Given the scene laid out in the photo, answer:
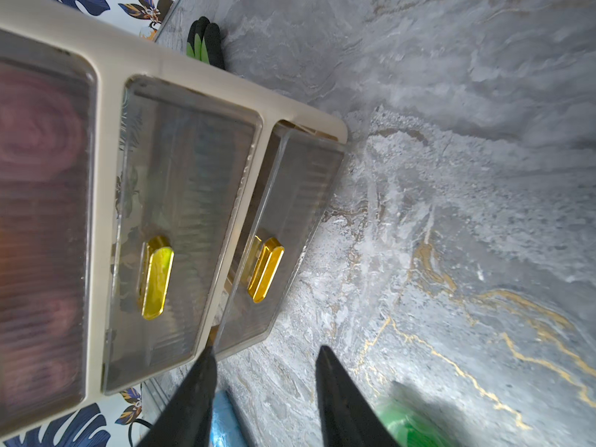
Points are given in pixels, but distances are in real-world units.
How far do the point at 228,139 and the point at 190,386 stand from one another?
10.2cm

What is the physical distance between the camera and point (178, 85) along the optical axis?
0.336 ft

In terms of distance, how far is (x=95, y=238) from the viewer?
109mm

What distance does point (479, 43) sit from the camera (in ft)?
0.477

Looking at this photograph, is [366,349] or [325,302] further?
[325,302]

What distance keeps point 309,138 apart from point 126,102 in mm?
93

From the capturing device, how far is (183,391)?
0.225 feet

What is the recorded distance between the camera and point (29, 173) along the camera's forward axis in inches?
3.42

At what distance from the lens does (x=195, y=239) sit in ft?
0.463

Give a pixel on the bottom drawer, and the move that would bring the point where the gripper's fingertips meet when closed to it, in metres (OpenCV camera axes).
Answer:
(289, 231), offset (0.004, -0.043, 0.091)

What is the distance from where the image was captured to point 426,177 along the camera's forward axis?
0.539ft

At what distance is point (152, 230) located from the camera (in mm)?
123

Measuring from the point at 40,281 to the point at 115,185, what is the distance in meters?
0.058

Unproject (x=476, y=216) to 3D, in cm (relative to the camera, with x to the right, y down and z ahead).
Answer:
(9.6, -0.4, 14.9)

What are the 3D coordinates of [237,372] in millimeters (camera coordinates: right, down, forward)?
(-78, 176, 312)

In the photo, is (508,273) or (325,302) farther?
(325,302)

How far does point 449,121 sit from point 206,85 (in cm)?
13.7

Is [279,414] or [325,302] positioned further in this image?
[279,414]
